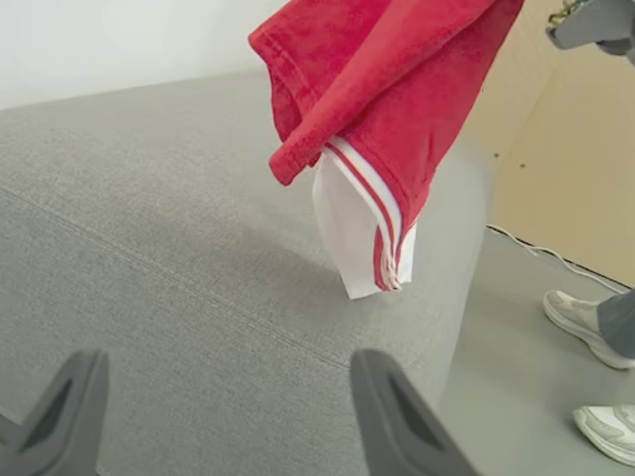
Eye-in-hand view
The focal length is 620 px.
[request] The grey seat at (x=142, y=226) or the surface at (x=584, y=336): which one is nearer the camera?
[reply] The grey seat at (x=142, y=226).
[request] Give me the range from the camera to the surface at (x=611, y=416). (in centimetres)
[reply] 107.6 centimetres.
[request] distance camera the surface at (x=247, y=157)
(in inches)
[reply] 26.0 inches.
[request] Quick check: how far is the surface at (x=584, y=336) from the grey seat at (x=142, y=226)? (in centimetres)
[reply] 117.4 centimetres.
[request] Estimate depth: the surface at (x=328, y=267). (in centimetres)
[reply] 53.2 centimetres.
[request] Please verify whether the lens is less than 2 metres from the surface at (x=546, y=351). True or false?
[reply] True.
